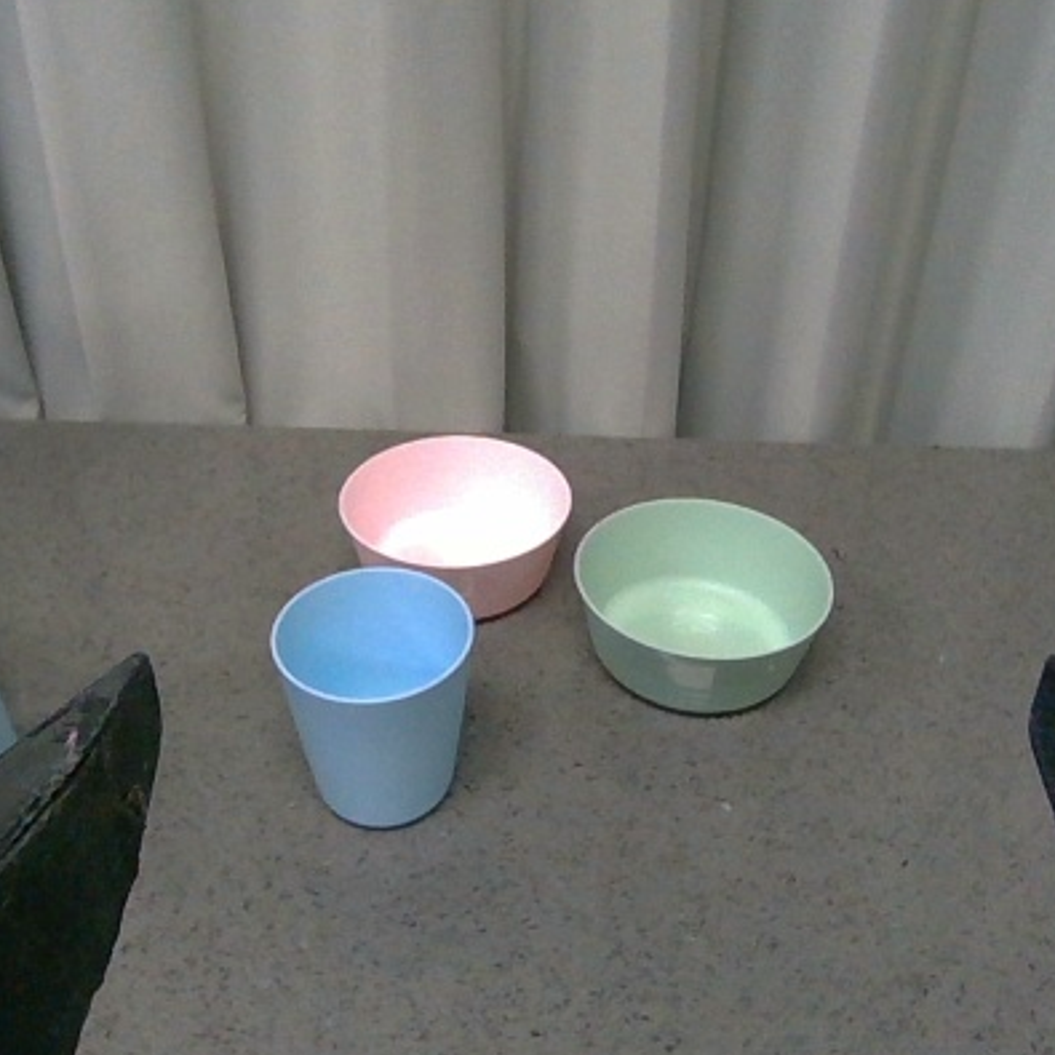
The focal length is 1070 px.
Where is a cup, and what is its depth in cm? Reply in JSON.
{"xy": [375, 639], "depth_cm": 45.0}
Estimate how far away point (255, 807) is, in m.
0.437
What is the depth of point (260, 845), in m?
0.420
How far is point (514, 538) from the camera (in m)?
0.587
